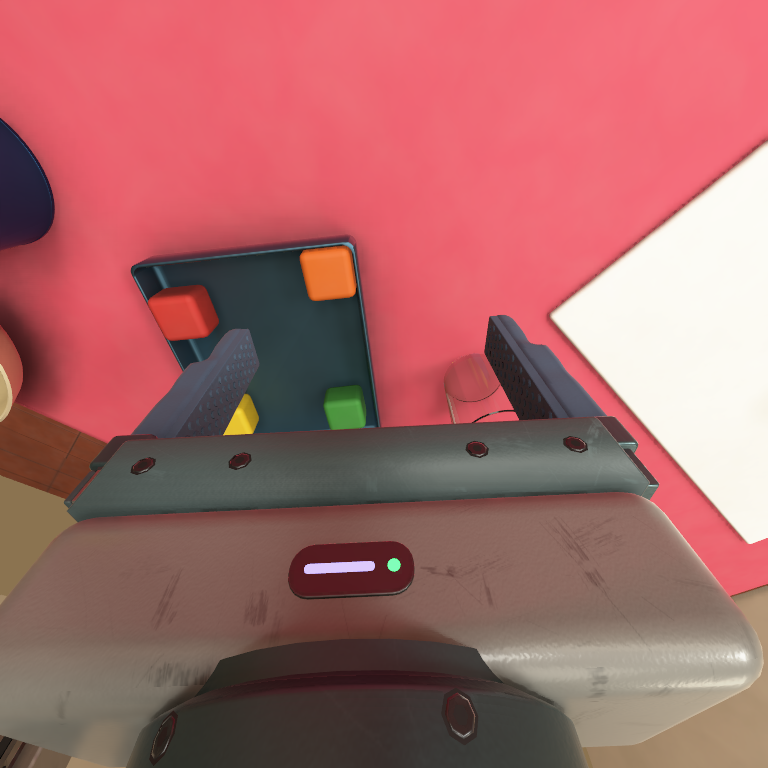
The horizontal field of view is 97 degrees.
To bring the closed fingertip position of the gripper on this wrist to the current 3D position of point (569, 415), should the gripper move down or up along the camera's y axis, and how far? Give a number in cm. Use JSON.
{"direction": "down", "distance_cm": 3.0}

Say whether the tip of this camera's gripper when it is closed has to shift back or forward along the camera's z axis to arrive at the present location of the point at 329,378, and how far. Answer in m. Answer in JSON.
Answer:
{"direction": "forward", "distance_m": 0.201}

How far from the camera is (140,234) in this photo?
28.0cm

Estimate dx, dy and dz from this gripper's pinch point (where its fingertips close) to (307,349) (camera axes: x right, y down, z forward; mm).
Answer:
(-71, -14, 180)

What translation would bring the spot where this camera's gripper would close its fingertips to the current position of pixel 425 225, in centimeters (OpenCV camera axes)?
(4.1, -11.1, 11.9)

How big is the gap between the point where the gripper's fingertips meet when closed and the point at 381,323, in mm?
173

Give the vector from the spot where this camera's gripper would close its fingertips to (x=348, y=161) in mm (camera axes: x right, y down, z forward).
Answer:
(-20, -146, 92)

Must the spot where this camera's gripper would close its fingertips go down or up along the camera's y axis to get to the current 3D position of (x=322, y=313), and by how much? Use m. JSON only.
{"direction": "up", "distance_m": 0.046}

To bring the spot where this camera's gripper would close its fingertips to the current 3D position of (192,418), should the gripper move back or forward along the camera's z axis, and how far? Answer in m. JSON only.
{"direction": "back", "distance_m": 0.054}

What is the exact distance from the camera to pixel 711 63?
0.227m

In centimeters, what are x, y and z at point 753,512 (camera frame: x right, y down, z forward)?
(56.2, 19.6, 51.6)

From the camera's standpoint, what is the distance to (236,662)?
0.042 meters

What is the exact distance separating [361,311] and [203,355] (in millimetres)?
175

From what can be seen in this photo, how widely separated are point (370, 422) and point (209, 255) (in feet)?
0.764

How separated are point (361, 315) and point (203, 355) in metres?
0.174

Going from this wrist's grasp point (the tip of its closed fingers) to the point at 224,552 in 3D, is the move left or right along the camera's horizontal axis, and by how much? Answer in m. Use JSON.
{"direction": "left", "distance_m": 0.019}

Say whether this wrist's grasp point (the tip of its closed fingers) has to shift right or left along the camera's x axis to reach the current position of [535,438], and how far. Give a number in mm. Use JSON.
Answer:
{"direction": "right", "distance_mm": 39}

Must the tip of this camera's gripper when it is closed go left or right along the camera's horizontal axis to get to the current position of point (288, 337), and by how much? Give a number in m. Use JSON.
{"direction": "left", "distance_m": 0.088}

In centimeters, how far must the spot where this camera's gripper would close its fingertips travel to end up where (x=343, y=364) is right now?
19.5

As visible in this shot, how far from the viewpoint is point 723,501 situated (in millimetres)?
498
